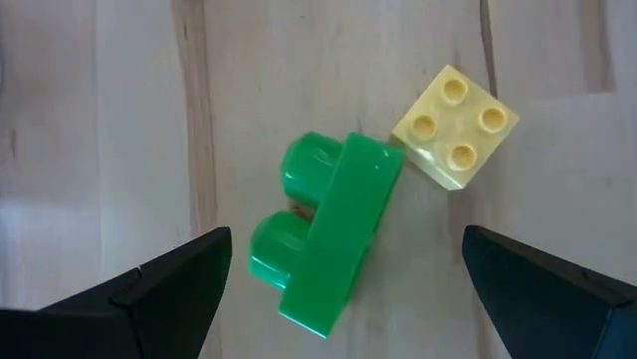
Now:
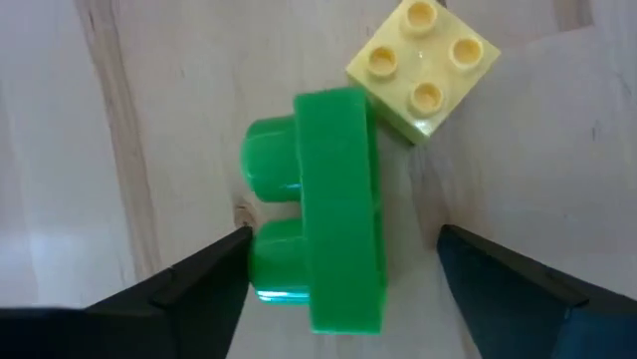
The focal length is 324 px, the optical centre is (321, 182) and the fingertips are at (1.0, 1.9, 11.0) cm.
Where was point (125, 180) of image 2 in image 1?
[195, 170]
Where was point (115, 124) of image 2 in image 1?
[193, 122]
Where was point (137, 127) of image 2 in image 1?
[212, 126]
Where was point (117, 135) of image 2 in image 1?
[194, 130]
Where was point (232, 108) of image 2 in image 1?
[297, 121]
